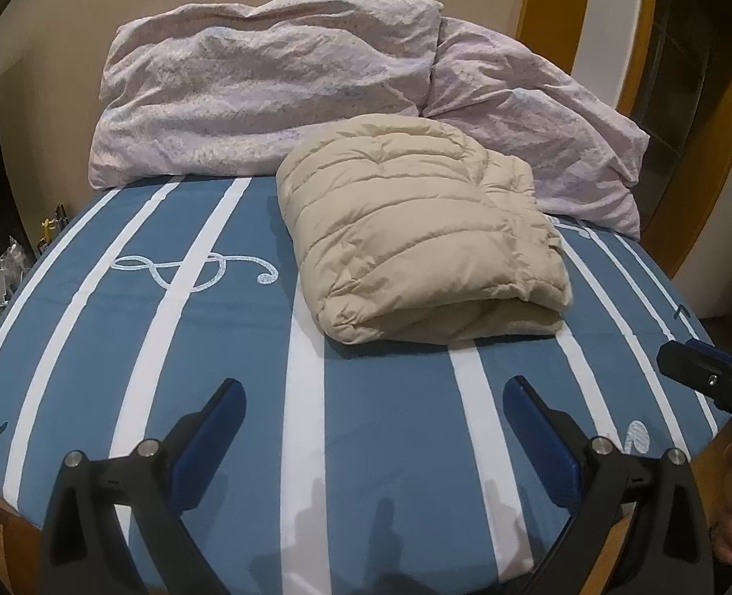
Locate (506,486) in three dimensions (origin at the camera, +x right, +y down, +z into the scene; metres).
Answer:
(0.097, 0.133, 0.174)

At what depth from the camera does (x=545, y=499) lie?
0.165 metres

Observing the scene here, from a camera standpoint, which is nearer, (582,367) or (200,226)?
(582,367)

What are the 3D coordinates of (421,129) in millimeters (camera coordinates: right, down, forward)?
(68, -210, 346)

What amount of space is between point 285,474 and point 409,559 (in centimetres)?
9.4

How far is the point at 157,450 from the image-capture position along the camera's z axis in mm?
62

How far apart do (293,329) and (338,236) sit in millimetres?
85

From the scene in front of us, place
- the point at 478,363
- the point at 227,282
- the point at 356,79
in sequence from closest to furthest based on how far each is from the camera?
the point at 478,363, the point at 227,282, the point at 356,79

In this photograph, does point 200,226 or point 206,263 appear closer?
point 206,263

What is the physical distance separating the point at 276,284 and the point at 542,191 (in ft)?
1.660

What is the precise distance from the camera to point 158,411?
18.1cm

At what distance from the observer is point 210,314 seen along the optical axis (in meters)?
0.252

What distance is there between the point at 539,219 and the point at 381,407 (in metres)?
0.256

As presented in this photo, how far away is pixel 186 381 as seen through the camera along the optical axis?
0.665 feet

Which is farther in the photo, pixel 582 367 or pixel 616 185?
pixel 616 185

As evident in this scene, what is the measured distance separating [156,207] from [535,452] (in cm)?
49.4

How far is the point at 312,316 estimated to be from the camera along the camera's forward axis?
0.879ft

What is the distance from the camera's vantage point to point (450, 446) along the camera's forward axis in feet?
0.644

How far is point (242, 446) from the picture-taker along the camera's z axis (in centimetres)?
17.8

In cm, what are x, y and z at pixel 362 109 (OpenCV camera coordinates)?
(-0.7, -30.5, 44.2)

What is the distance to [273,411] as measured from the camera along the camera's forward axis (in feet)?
0.658

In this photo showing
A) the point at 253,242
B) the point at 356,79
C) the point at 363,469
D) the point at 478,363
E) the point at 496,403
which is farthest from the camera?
the point at 356,79

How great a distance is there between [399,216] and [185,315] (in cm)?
20.4
